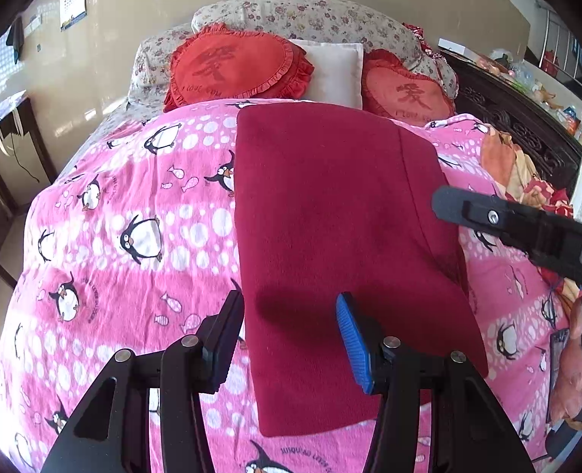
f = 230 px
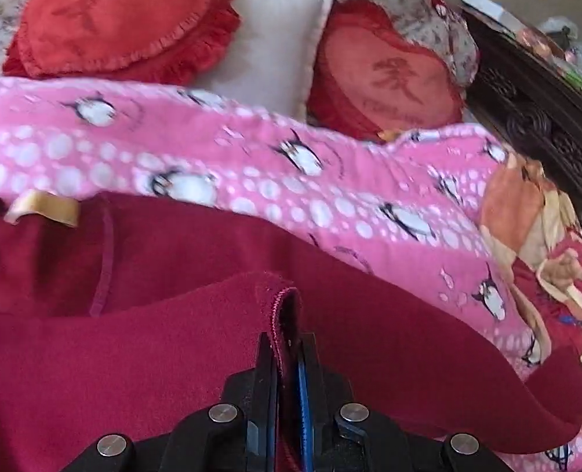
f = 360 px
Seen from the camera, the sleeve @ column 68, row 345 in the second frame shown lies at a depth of 13.2 centimeters.
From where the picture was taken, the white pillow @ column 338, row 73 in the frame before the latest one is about 57.1 centimeters away.
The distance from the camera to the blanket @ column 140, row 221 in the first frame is 20.1 centimeters.
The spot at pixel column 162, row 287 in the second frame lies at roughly 19.7 centimeters from the camera.
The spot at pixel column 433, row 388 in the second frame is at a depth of 20.5 centimeters.
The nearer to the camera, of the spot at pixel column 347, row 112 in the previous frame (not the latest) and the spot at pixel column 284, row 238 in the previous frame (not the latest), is the spot at pixel column 284, row 238 in the previous frame (not the latest).
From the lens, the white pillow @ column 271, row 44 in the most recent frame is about 58.3 centimeters away.
